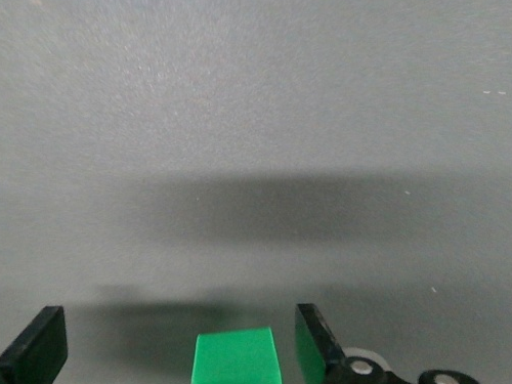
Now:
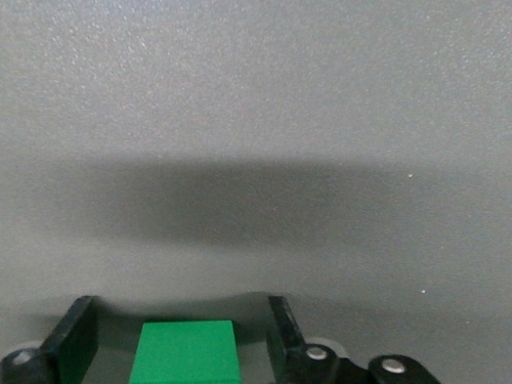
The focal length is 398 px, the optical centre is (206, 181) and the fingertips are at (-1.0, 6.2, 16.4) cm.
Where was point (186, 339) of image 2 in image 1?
[233, 346]
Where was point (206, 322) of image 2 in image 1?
[248, 331]
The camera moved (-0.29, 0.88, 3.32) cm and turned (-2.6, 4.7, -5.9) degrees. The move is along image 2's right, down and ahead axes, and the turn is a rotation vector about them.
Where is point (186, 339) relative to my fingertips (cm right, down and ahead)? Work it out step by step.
In image 1: (233, 346)
Lens distortion: small, but there's too little parallax to triangulate reliably
Depth by eye ≈ 13.9 cm
Right of the camera = (x − centre x) × depth / focal length = (186 − 206) × 13.9 / 398 = -0.7 cm
Down from the camera = (y − centre y) × depth / focal length = (339 − 181) × 13.9 / 398 = 5.5 cm
From the fingertips = (right, down, depth) − fingertips = (-0.7, 5.5, 13.9) − (-1.0, 6.2, 16.4) = (0.3, -0.7, -2.5) cm
Between the fingers? yes
